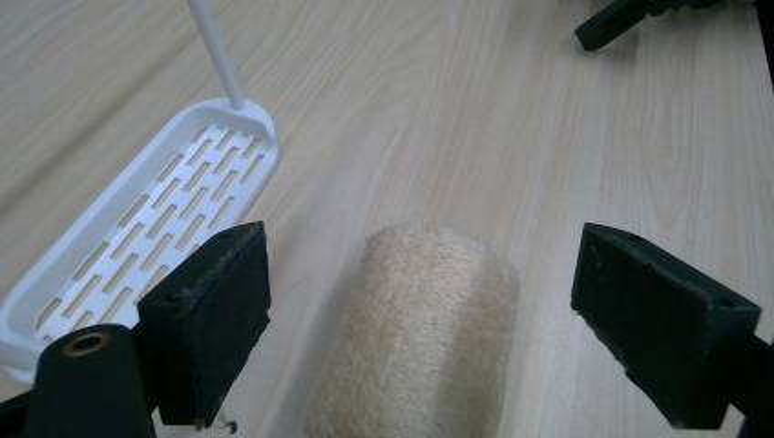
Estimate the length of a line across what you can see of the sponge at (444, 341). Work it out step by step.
True size ~ 5.9 cm
Endpoints: (337, 327), (507, 350)
Size in the image = sqrt((507 - 337)**2 + (350 - 327)**2) = 172 px
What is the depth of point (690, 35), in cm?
30.3
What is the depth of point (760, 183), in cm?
23.0
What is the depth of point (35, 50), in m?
0.28
